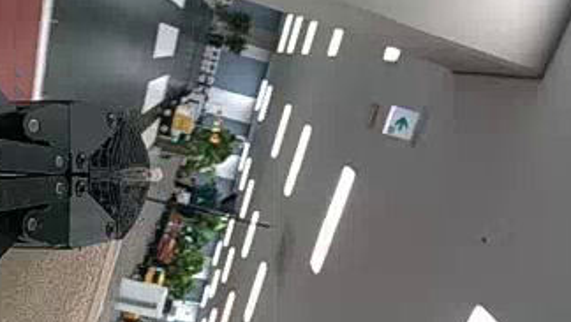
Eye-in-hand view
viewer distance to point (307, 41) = 28.0 feet
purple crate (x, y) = not visible
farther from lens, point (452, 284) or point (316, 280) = point (316, 280)
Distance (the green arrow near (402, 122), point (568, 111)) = 4.0 feet
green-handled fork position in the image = green-handled fork not visible
